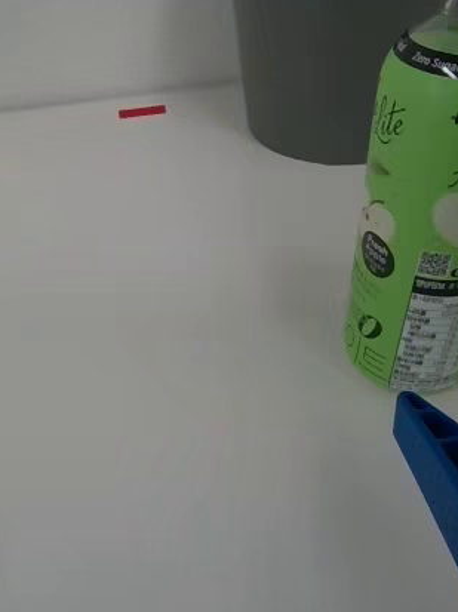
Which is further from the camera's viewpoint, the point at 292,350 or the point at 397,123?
the point at 292,350

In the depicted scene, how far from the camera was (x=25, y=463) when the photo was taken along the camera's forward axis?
0.904 feet

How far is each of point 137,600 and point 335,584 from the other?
76 millimetres

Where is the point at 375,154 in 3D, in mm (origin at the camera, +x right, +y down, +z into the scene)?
(58, -60, 231)

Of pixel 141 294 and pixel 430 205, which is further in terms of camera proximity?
pixel 141 294

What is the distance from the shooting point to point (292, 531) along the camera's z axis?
251mm

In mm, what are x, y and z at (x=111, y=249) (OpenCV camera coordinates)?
(-79, -38, 388)

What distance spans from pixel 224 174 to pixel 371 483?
10.56 inches

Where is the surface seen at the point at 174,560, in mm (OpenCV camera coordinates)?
(-22, 102, 243)

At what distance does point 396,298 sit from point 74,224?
0.803ft

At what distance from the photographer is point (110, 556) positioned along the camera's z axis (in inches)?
9.63

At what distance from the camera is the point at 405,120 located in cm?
20.8

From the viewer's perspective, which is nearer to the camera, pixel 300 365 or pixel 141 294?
pixel 300 365

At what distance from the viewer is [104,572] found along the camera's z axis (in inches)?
9.44

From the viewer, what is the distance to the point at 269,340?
0.33 meters

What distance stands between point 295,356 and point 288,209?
0.14 meters

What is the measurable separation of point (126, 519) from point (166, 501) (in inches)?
0.73

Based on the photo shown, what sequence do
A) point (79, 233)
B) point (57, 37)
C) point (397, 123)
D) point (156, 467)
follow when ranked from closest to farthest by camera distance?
point (397, 123) < point (156, 467) < point (79, 233) < point (57, 37)

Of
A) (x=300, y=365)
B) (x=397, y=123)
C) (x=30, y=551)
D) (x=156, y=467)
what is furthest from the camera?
(x=300, y=365)

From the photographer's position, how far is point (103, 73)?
542mm

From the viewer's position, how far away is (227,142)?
1.604ft

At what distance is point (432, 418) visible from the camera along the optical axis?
0.442 feet

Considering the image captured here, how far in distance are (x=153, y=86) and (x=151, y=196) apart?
0.19 meters
